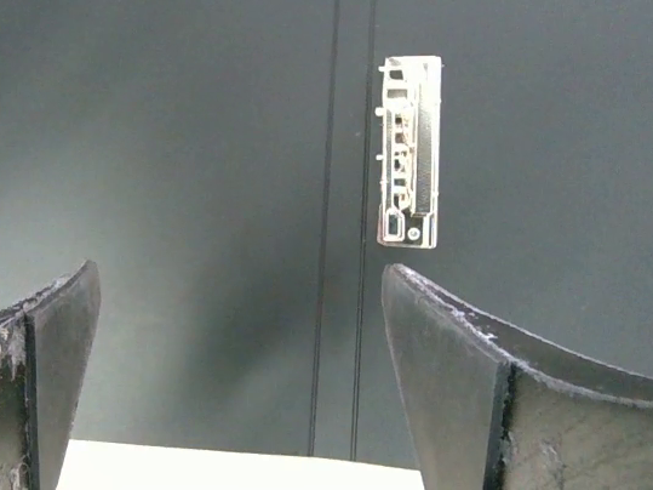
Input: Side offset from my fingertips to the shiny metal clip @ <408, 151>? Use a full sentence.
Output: Measured left/right from the fingertips, the shiny metal clip @ <408, 151> sits 0.082 m right.
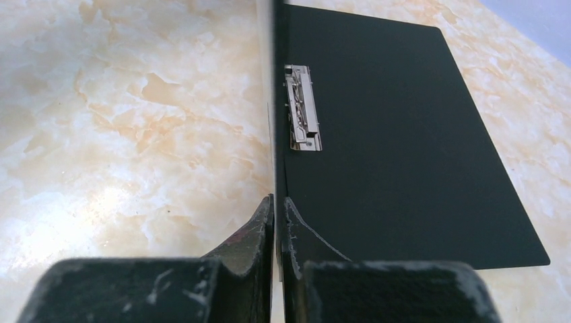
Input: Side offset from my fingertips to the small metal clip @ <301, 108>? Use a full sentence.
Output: Measured left/right from the fingertips, the small metal clip @ <301, 108> sits 0.020 m right.
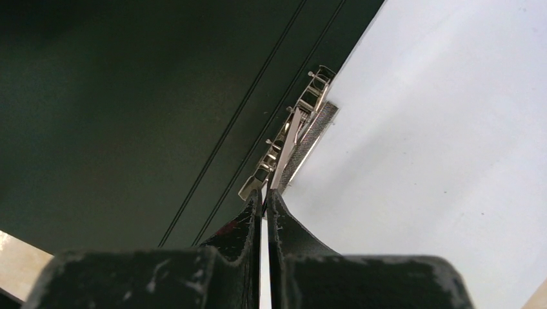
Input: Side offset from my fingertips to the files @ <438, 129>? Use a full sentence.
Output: Measured left/right from the fingertips, the files @ <438, 129> sits 0.113 m right.
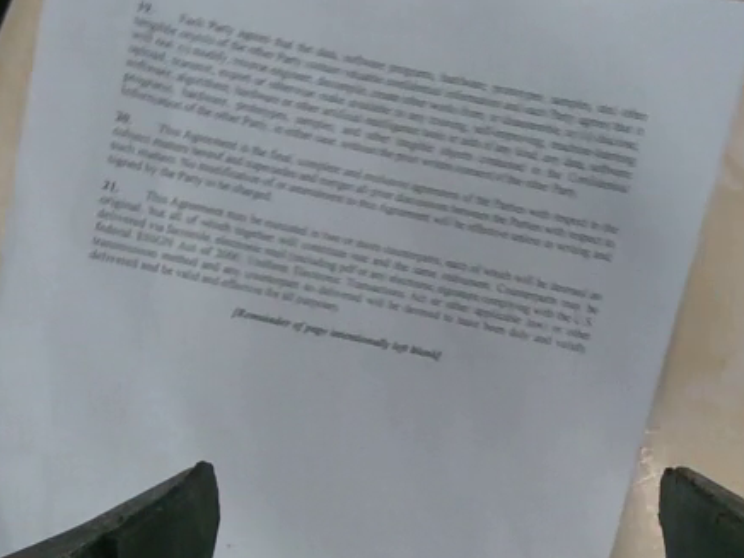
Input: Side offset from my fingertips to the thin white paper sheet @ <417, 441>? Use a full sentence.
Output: Measured left/right from the fingertips, the thin white paper sheet @ <417, 441> sits 0.010 m left.
